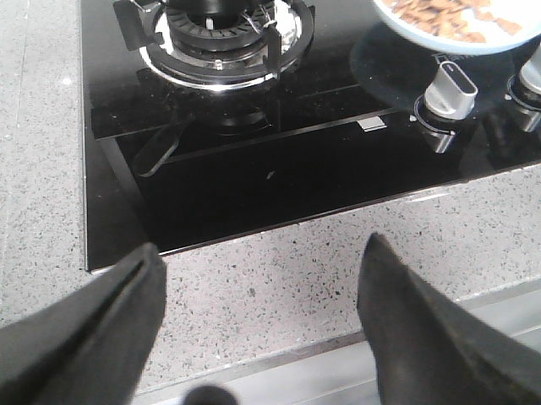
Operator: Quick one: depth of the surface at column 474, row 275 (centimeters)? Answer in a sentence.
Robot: The image puts the surface at column 474, row 275 at a depth of 28.8 cm.
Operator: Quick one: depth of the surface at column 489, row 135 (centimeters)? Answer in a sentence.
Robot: The image puts the surface at column 489, row 135 at a depth of 35.8 cm.
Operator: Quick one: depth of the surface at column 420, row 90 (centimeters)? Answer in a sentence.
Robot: The image puts the surface at column 420, row 90 at a depth of 39.1 cm.
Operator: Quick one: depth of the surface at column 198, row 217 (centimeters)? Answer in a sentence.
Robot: The image puts the surface at column 198, row 217 at a depth of 31.6 cm.
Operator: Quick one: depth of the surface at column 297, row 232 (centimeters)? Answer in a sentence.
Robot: The image puts the surface at column 297, row 232 at a depth of 31.0 cm.
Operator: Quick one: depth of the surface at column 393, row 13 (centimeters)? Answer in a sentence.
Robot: The image puts the surface at column 393, row 13 at a depth of 37.8 cm.
